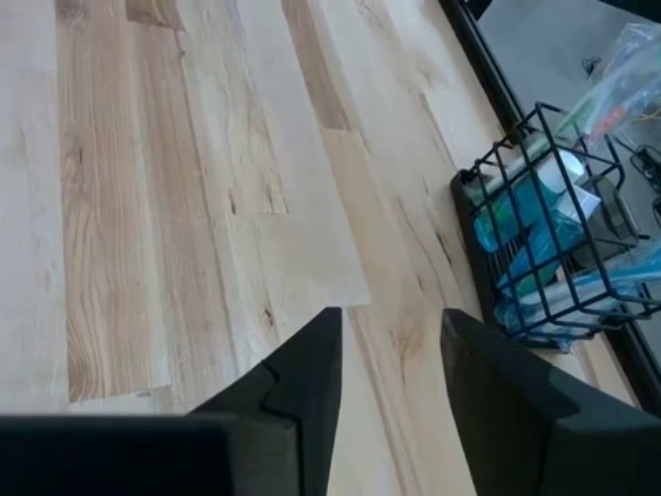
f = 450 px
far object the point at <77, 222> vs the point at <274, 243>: the point at <274, 243>
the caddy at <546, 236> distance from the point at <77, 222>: 29 centimetres
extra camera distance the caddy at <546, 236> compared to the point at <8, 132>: 5 centimetres
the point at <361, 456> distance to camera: 25 centimetres
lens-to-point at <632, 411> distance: 6 centimetres
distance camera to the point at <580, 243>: 28 centimetres
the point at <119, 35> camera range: 32 centimetres
